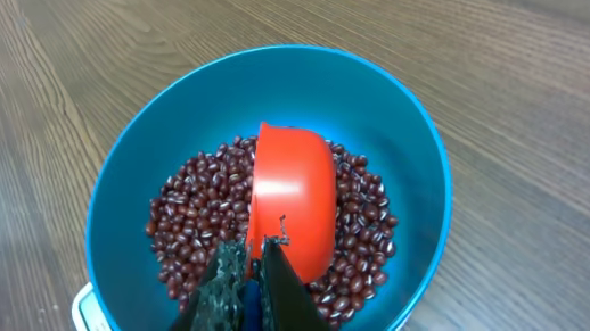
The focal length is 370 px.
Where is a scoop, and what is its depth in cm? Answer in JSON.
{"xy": [293, 187], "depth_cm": 12.5}
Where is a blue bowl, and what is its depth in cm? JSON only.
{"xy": [305, 87], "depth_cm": 22.5}
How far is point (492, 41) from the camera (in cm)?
31.1
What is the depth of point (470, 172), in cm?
24.9
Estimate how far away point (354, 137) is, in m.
0.223
